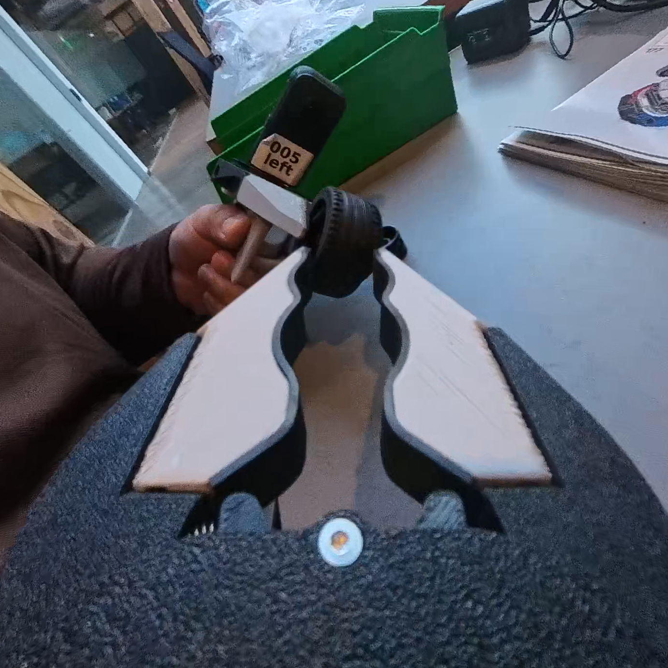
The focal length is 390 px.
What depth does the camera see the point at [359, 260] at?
roughly 0.142 m
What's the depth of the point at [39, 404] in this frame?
roughly 0.249 m
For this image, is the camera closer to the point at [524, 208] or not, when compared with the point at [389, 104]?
yep
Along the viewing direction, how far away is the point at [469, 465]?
roughly 0.068 m
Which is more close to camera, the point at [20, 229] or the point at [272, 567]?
the point at [272, 567]
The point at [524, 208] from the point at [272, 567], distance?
roughly 0.294 m
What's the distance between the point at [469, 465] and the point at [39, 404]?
roughly 0.271 m
